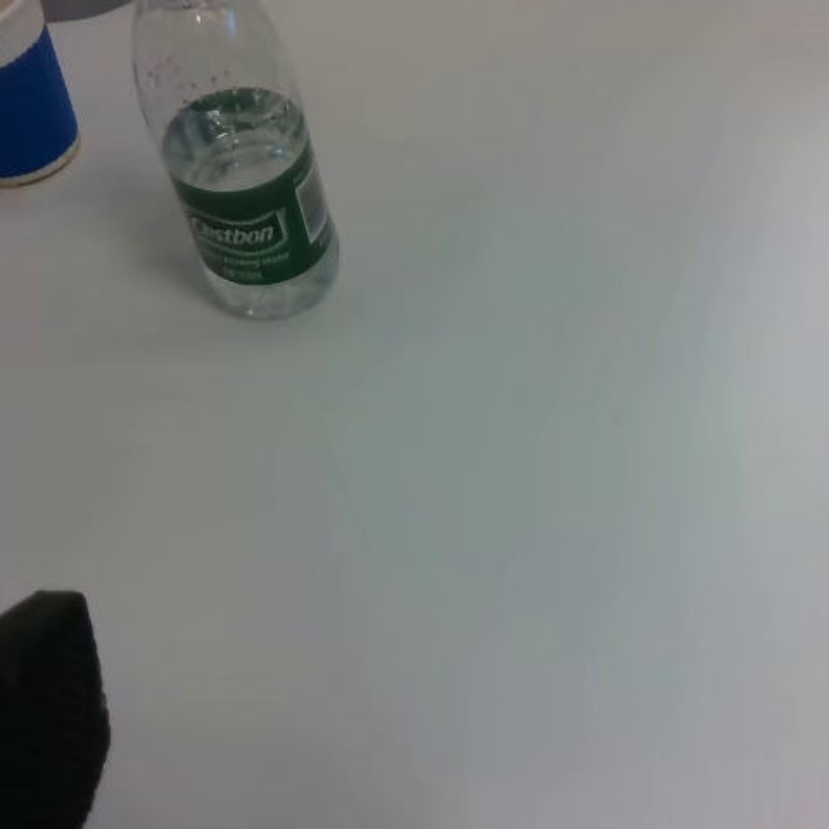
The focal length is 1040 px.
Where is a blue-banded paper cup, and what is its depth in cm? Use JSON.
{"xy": [21, 139], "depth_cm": 50.9}
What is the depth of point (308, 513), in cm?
40.8
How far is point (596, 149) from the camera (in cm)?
53.3
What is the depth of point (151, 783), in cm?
34.8
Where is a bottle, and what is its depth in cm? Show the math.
Position in the image: (213, 73)
Edges: (170, 172), (306, 127)
Size in pixels = sqrt((306 - 170)**2 + (172 - 127)**2) = 143 px
Physical size ~ 5.5 cm
Depth = focal length * physical size / size in pixels = 1040 * 5.5 / 143 = 40.0 cm
